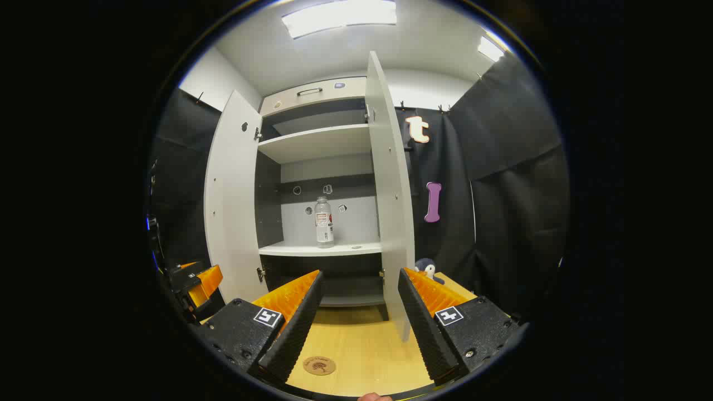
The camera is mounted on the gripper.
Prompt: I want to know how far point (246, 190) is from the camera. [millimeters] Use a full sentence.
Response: The depth of point (246, 190) is 513 millimeters.

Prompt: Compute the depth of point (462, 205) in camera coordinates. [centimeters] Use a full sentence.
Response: Point (462, 205) is at a depth of 104.9 centimeters.

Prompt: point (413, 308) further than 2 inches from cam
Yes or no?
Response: yes

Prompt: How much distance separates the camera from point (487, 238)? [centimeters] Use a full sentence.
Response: Point (487, 238) sits 89.7 centimeters from the camera.

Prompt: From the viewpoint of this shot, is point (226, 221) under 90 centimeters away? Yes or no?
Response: yes

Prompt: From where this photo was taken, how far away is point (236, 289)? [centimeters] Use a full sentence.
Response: In camera coordinates, point (236, 289) has a depth of 37.8 centimeters.

